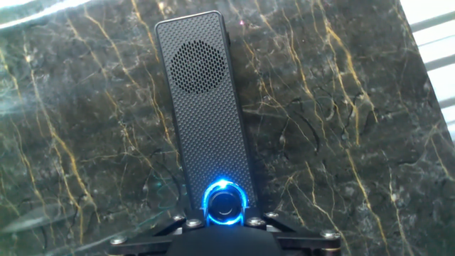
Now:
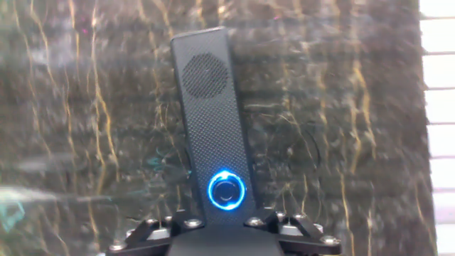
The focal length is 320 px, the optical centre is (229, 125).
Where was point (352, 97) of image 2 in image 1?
[333, 59]
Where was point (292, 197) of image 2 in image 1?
[299, 190]
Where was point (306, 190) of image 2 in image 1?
[312, 179]
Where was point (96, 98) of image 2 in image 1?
[53, 139]
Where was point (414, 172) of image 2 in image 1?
[425, 126]
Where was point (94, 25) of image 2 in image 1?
[29, 63]
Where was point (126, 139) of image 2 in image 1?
[98, 174]
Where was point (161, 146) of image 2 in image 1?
[139, 171]
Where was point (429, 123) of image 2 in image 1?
[426, 66]
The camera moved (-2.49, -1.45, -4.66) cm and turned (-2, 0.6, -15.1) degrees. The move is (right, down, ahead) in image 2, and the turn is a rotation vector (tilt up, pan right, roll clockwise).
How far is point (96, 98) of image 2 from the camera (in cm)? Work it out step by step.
In image 1: (53, 139)
Lens distortion: small
Without the rotation = (53, 139) rotated by (2, -0.6, 15.1) degrees = (52, 81)
Disparity in x = 52 - 96 = -44 px
Pixels from centre = 52 - 229 = -177 px
Depth = (focal length * move right - pixels from centre * move ahead) / disparity = (320 * (-2.49) - (-177) * (-4.66)) / (-44) = (-796.8 - 824.82) / (-44) = -1621.62 / (-44) = 36.9 cm
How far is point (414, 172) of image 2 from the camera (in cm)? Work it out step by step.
In image 1: (425, 126)
Lens distortion: small
Without the rotation = (425, 126) rotated by (2, -0.6, 15.1) degrees = (415, 165)
Disparity in y = 165 - 172 = -7 px, too small to triangulate
Depth by eye ~ 35.9 cm
